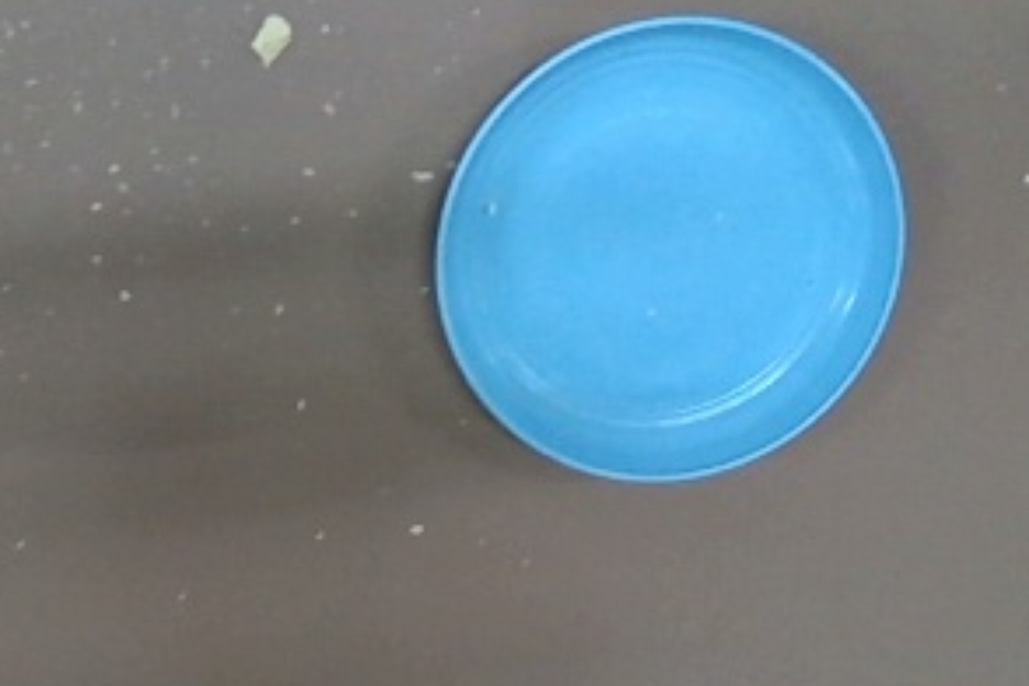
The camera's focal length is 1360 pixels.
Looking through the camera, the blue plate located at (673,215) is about 58 cm away.
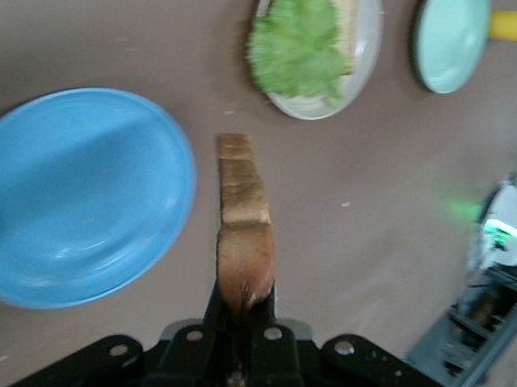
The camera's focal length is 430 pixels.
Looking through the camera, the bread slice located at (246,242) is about 13 cm away.
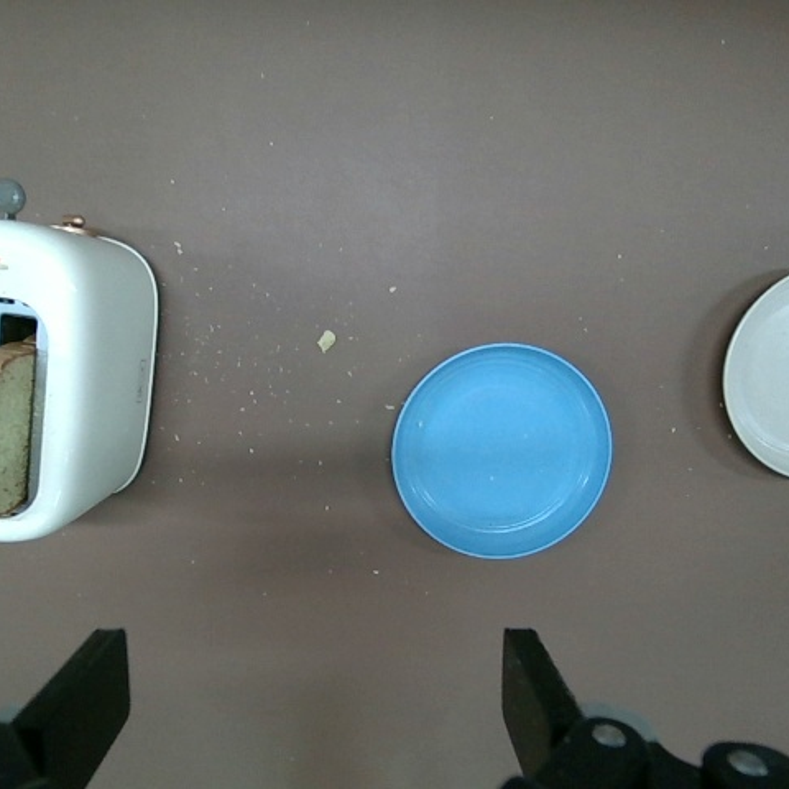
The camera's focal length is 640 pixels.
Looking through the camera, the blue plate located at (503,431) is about 59 cm away.
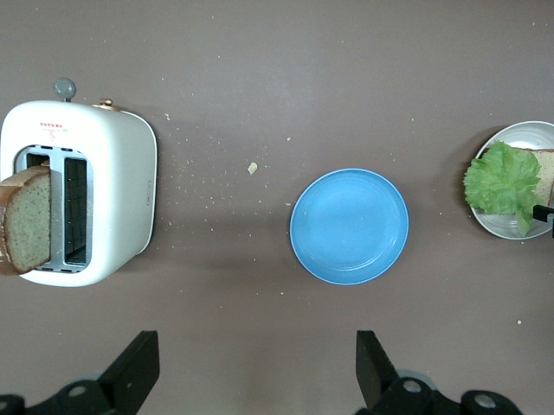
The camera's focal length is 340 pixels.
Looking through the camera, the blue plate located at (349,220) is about 57 cm away.
